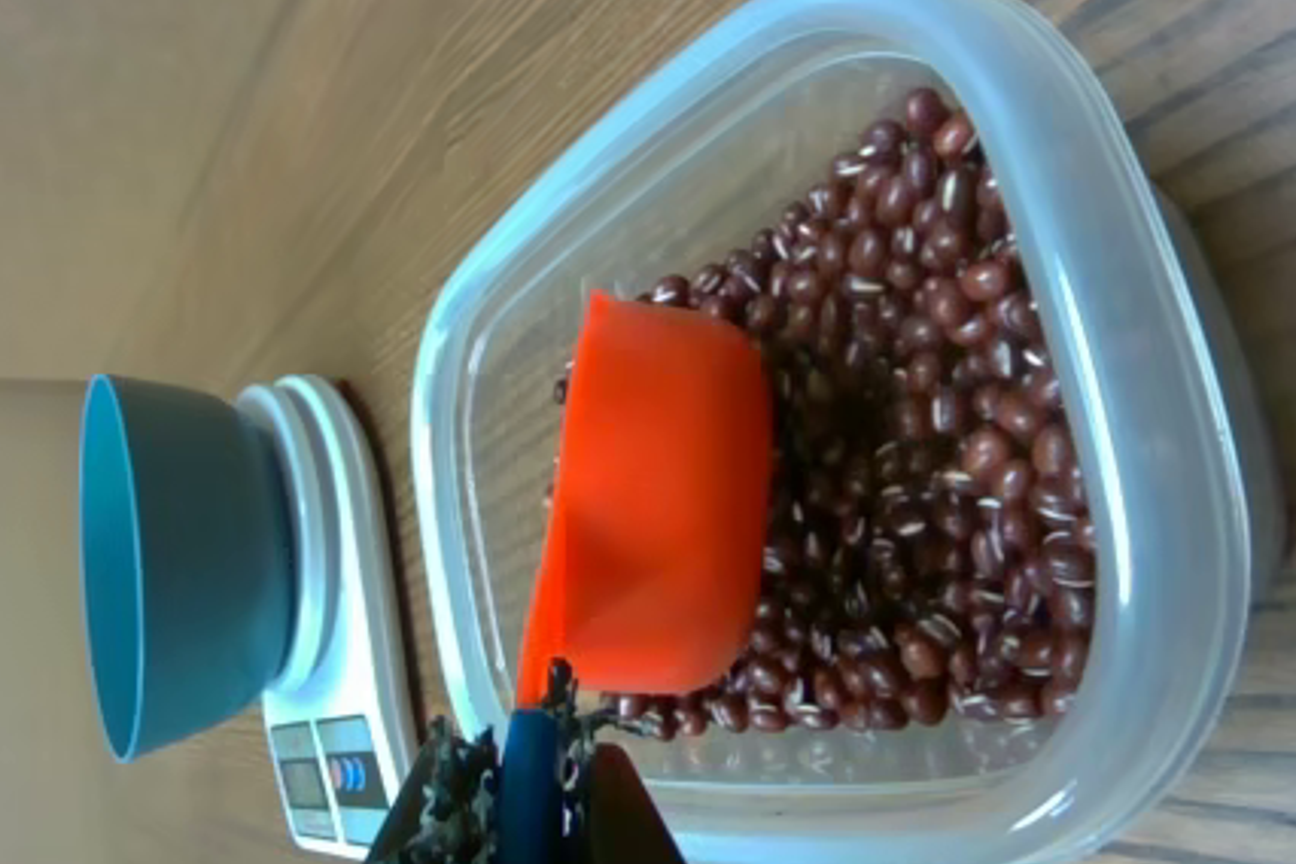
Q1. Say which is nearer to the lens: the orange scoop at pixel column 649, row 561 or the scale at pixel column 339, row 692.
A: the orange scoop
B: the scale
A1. A

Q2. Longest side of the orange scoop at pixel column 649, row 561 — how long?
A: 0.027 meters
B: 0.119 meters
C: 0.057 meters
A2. C

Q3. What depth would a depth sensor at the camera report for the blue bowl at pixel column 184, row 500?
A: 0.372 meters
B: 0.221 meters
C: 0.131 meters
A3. A

